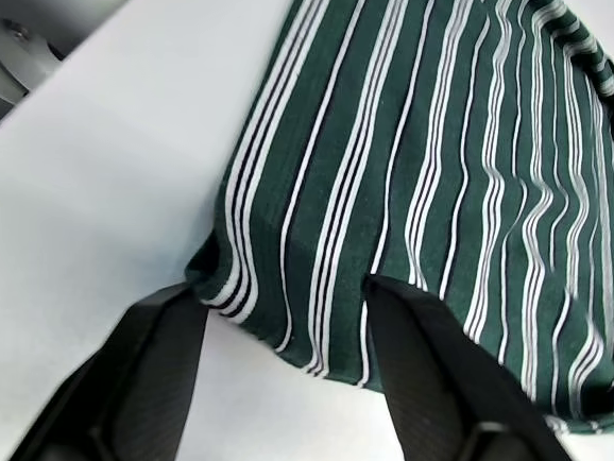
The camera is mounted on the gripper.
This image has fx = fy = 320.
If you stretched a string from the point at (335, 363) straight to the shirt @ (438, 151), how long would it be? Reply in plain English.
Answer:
0.119 meters
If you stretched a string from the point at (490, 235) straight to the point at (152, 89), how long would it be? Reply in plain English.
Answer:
0.170 meters
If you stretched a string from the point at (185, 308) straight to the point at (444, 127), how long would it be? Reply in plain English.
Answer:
0.163 meters
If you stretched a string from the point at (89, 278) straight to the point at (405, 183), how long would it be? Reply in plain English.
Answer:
0.132 meters
